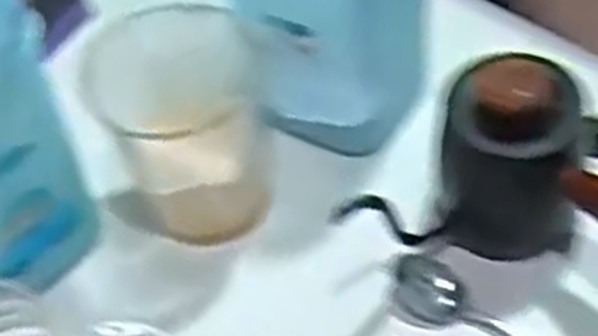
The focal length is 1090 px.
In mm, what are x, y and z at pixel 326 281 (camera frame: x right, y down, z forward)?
(14, 60, 575)

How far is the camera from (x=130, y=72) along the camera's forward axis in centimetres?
56.1

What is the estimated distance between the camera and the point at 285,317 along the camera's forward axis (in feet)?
1.877

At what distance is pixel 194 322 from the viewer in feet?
1.865

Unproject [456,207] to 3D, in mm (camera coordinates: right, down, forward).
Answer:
(79, 20, 546)

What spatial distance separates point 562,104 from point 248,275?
0.190 m

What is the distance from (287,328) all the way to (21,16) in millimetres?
202

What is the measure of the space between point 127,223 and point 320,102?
13.3cm

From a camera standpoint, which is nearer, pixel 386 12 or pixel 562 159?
pixel 562 159

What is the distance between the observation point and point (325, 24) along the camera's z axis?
1.827ft

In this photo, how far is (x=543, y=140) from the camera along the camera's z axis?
0.512m

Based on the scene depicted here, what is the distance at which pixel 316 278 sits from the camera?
57.8 centimetres

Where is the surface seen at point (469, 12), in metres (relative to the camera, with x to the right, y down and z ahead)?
(0.102, -0.093, 0.651)

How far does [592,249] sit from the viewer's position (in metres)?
0.557

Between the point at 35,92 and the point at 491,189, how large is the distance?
22.1 cm

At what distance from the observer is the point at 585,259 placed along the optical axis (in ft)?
1.818

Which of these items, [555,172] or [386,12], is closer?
[555,172]

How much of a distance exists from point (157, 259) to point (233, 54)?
0.115 meters

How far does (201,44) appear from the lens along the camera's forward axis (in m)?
0.570

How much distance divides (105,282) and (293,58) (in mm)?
151
